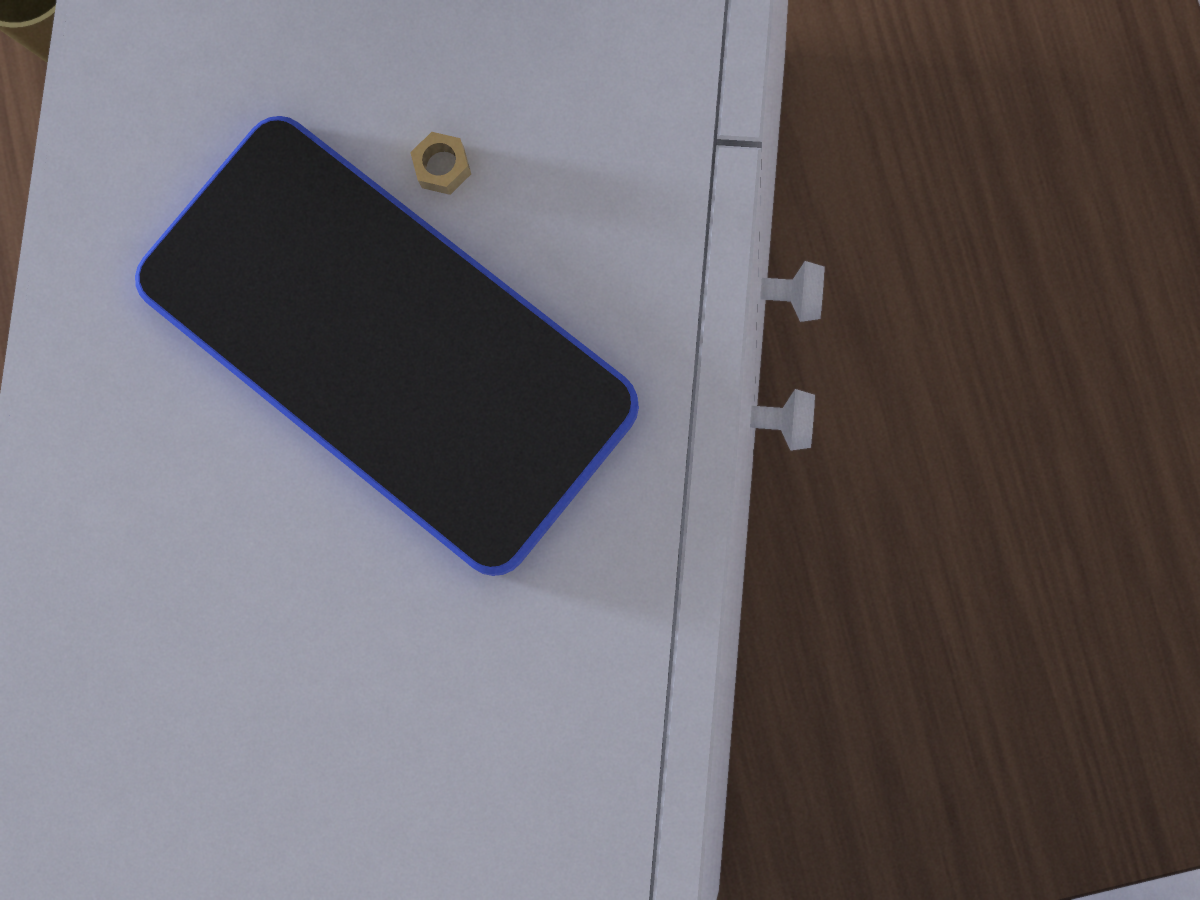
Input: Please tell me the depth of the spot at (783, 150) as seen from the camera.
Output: 121.5cm
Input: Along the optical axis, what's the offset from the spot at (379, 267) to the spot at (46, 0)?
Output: 64.8cm
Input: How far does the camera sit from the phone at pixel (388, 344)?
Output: 59.4cm
